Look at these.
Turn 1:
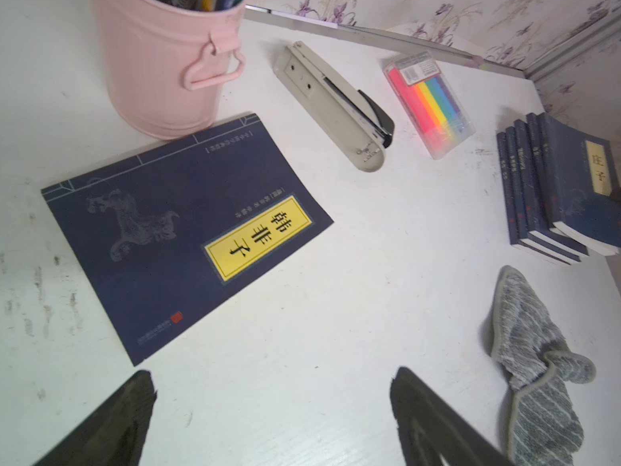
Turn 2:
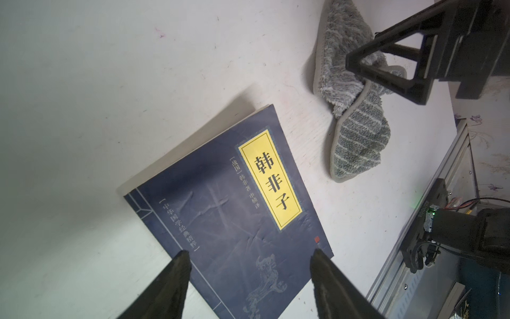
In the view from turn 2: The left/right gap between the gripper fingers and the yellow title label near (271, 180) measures 0.018 m right.
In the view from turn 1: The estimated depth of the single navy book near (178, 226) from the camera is 0.211 m.
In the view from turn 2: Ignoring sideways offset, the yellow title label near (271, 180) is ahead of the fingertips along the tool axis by 0.080 m.
